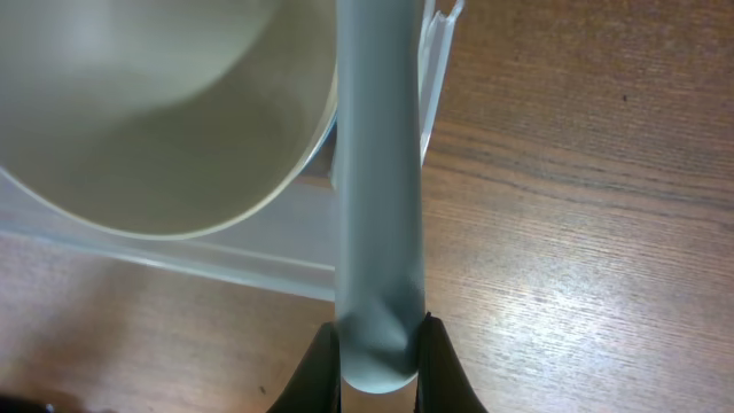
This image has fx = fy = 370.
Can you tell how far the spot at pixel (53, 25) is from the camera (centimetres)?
17.8
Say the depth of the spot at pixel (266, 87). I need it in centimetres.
19.8
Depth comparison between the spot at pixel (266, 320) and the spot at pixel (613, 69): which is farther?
spot at pixel (266, 320)
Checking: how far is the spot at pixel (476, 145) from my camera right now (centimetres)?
21.8
